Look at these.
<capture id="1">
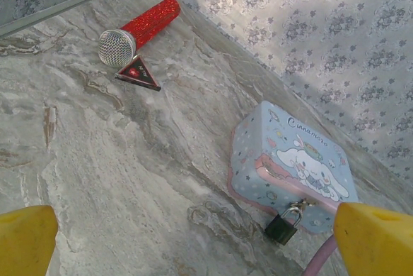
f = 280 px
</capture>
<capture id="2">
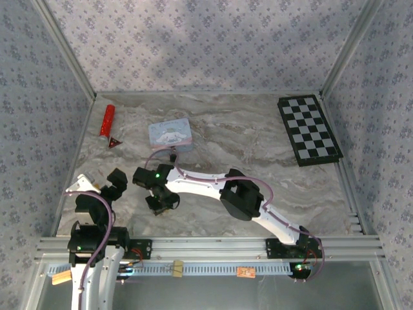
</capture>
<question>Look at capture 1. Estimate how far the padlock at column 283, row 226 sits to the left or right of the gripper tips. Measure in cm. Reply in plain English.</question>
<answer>The off-center distance of the padlock at column 283, row 226 from the gripper centerline is 11.7 centimeters to the right.</answer>
